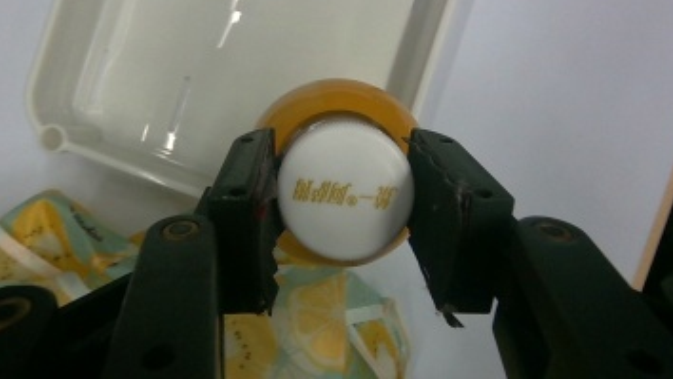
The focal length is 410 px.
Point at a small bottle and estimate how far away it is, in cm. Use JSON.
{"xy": [339, 120], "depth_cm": 9.6}
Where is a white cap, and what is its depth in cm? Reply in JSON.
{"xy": [345, 172], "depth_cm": 9.5}
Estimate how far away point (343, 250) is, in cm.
9.6
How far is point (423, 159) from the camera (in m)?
0.09
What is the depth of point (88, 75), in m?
0.26
